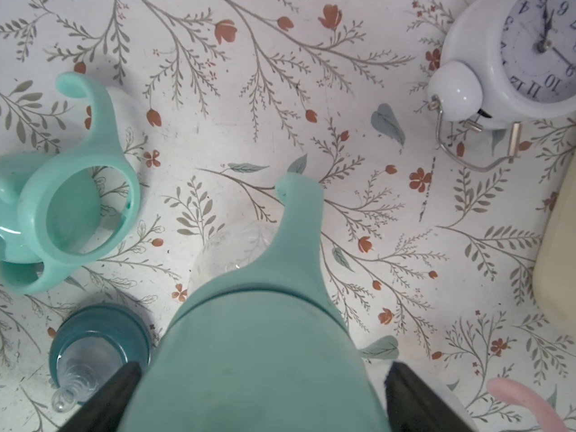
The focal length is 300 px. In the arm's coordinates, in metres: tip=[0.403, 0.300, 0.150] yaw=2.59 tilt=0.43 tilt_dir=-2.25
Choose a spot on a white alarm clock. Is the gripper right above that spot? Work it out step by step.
White alarm clock: at (535, 42)
Where the gripper would land: (256, 274)
Gap right in the picture: about 0.169 m
Gap up in the picture: about 0.143 m
Picture right, in the arm's axes = (cos(yaw), sin(yaw)) = (cos(2.59), sin(2.59)) = (-0.852, 0.524)
Picture up, in the arm's axes = (-sin(yaw), cos(yaw)) = (-0.524, -0.852)
Move = gap right * picture right + gap up * picture up = 0.169 * (-0.852, 0.524) + 0.143 * (-0.524, -0.852) = (-0.219, -0.033) m
Goal = tip + move = (0.403, 0.300) + (-0.219, -0.033) = (0.184, 0.267) m
Distance to move = sqrt((-0.219)^2 + (-0.033)^2) = 0.221 m
Lined up (within 0.02 m)? 0.221 >= 0.02, so no
